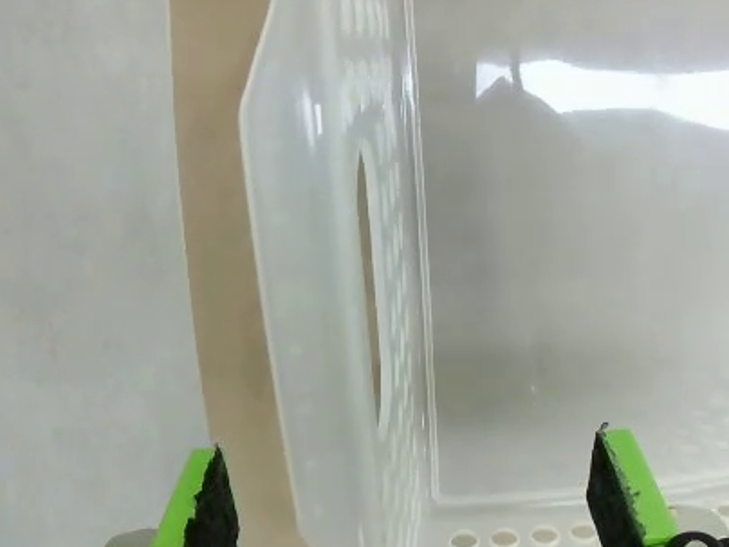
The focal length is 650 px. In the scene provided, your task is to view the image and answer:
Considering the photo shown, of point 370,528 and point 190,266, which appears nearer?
point 370,528

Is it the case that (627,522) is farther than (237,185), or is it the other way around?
(237,185)

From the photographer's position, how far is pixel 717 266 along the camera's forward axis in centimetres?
16.2

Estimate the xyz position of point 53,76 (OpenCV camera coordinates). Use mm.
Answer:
(-87, -54, 163)

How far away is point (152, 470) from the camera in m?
0.206

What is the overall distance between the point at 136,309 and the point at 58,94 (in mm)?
66

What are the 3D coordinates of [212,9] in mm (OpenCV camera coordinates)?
(-38, -65, 150)

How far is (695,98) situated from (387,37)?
80 mm

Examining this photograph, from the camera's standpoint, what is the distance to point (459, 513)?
190mm

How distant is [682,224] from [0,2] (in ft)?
0.653

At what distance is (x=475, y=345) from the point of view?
17.6cm

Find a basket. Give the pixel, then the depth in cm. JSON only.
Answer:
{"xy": [327, 414], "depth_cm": 10.1}

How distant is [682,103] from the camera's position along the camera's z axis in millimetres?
148

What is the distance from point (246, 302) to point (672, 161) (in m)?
0.119

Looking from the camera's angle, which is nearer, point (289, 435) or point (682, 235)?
point (289, 435)

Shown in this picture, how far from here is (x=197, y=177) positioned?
0.166 meters

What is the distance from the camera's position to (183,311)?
0.605 feet

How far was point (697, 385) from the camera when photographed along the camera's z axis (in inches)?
6.86
